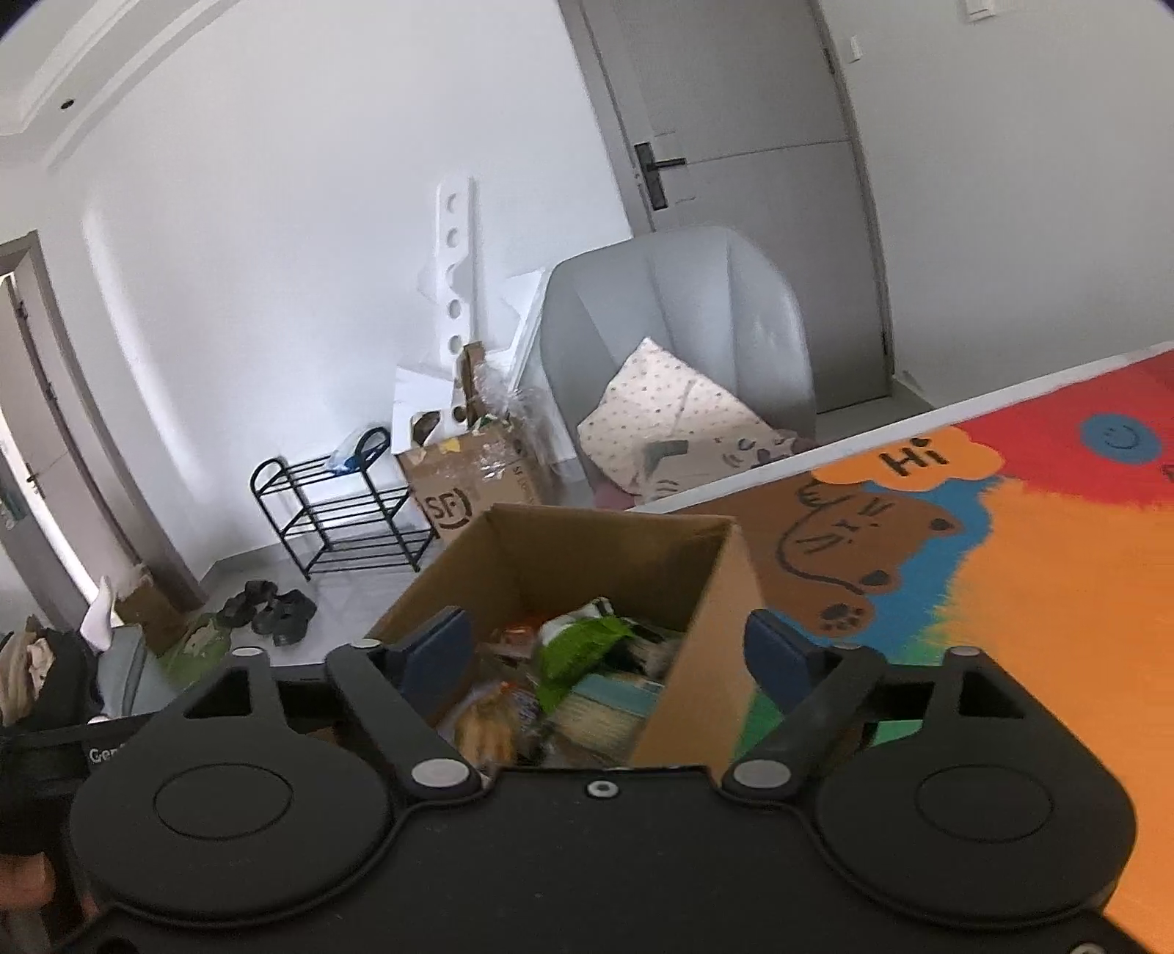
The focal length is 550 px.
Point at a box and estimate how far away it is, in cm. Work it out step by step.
Position in the image: (462, 475)
Opposite edges: (416, 500), (532, 452)
Size in pixels = √((532 − 416)² + (500 − 452)²) = 126 px
True size ≈ 41.4 cm
Depth = focal length × true size / size in pixels = 550 × 41.4 / 126 = 180.7 cm
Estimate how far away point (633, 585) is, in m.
0.297
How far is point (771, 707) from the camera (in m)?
0.268
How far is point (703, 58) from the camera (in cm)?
135.6
